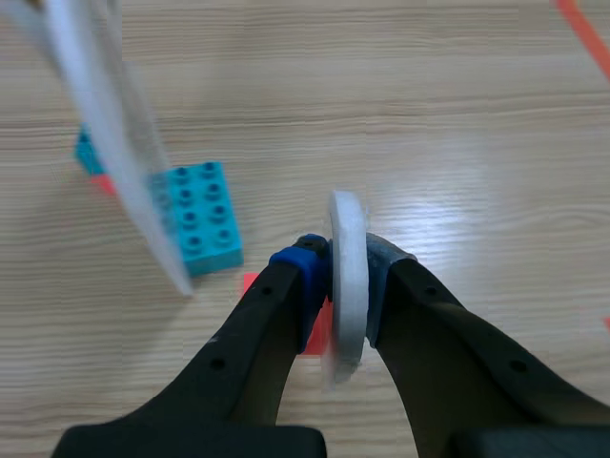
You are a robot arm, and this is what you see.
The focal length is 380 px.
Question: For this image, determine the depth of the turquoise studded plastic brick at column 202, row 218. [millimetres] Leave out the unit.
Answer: 205

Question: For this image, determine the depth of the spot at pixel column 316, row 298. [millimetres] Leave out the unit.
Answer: 144

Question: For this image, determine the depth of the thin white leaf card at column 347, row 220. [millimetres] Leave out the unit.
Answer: 131

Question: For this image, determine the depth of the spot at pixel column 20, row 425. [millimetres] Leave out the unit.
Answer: 177

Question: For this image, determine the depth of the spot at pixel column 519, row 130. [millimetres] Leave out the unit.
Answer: 275

